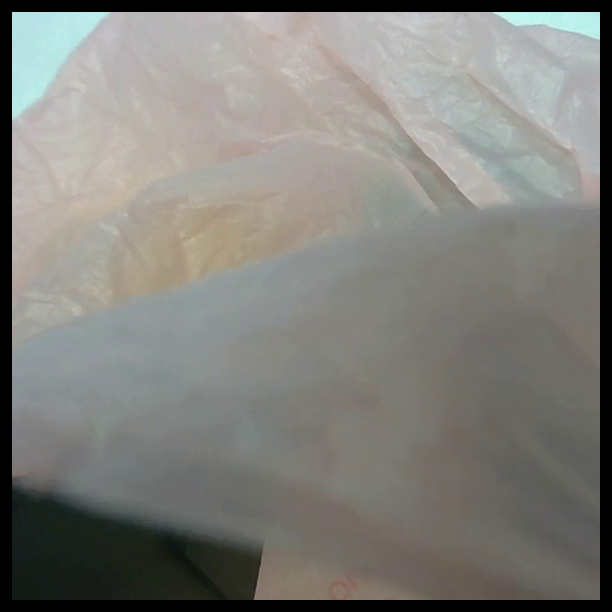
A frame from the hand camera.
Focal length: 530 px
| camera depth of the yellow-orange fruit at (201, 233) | 24 centimeters |
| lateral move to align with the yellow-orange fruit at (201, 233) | 8 centimeters to the left |
